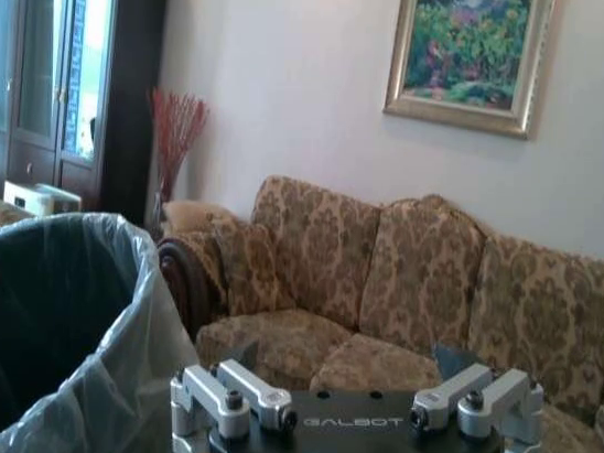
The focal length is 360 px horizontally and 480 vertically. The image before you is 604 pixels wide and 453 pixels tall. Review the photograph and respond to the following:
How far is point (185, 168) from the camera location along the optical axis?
9.138 feet

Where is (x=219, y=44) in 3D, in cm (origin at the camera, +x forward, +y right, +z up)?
(266.9, -59.8, 99.8)

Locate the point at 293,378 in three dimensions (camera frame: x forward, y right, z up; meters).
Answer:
(1.343, -0.030, -0.428)

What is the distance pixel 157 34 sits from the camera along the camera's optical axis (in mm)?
2816

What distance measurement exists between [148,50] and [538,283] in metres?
2.799

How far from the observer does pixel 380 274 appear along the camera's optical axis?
1.854 metres

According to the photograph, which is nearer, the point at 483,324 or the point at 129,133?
the point at 483,324

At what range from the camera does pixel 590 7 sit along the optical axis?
1.754m

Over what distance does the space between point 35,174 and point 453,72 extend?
10.038 feet

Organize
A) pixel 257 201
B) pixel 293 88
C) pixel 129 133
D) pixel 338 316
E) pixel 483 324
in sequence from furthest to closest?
pixel 129 133, pixel 293 88, pixel 257 201, pixel 338 316, pixel 483 324

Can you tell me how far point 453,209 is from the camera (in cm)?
192.7

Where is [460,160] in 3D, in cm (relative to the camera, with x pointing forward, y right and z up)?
(200.9, 90.9, 28.5)

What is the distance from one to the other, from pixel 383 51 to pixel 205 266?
4.695ft

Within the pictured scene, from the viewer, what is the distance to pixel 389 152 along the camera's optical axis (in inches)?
85.42

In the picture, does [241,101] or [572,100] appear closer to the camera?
[572,100]

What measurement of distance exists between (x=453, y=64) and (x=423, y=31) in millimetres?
230

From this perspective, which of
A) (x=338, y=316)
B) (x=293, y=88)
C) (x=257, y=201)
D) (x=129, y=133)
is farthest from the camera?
(x=129, y=133)

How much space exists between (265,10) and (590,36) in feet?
6.362

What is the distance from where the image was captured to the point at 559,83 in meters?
1.809

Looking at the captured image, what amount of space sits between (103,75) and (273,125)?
1.191 metres

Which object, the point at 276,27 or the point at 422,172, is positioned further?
the point at 276,27

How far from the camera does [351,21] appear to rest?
226.5 cm

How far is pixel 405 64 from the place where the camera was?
211.7 cm
